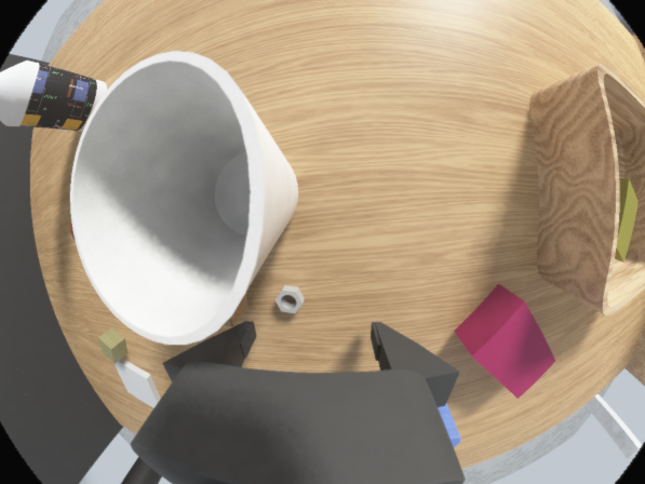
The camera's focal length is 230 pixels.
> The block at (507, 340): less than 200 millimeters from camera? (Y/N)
Y
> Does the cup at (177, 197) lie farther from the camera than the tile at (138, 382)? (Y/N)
N
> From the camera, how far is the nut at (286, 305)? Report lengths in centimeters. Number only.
15.2
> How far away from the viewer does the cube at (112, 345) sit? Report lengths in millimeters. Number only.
172
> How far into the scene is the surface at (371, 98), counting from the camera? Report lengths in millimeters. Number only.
124
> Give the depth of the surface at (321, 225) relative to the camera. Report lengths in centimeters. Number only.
14.3
